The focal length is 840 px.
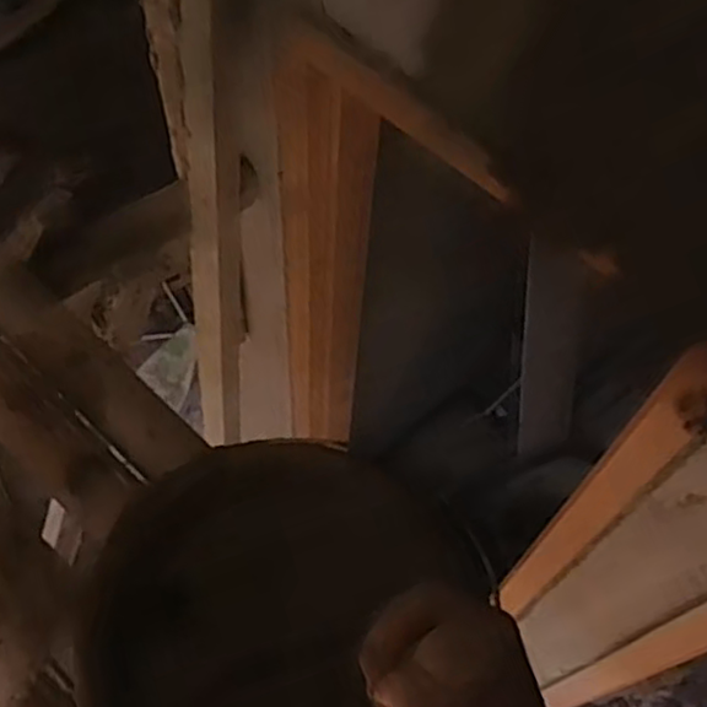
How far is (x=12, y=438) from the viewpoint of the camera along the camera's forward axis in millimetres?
728

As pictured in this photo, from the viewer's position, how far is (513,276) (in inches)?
90.77

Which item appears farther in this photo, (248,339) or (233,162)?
(248,339)

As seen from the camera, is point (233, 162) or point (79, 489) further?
point (233, 162)

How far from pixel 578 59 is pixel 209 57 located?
34.2 cm

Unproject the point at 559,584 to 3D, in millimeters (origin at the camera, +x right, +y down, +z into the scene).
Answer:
(263, 298, 1093)

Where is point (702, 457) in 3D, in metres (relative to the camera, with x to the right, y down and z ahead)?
(0.291, 0.087, 0.720)

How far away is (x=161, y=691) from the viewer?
1.645 feet

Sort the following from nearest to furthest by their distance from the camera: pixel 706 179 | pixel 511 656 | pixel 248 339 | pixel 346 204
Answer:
pixel 511 656, pixel 706 179, pixel 346 204, pixel 248 339

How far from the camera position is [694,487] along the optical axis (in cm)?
75.5

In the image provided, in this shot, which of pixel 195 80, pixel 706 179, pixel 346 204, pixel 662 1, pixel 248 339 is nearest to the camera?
pixel 662 1

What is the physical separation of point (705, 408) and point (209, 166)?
0.516m

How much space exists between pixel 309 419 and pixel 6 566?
0.933 m

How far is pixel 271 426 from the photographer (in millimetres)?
1425

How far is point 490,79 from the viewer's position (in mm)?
638

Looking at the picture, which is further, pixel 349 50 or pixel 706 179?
pixel 349 50

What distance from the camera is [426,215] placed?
1.968 m

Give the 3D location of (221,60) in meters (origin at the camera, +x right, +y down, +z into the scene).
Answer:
(-0.125, -0.275, 0.789)

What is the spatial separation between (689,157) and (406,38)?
0.236 meters

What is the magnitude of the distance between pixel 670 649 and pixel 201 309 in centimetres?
78.0

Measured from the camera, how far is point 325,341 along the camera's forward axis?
4.151ft

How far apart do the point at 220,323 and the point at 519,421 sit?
172.5 cm

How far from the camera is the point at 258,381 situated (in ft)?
4.528
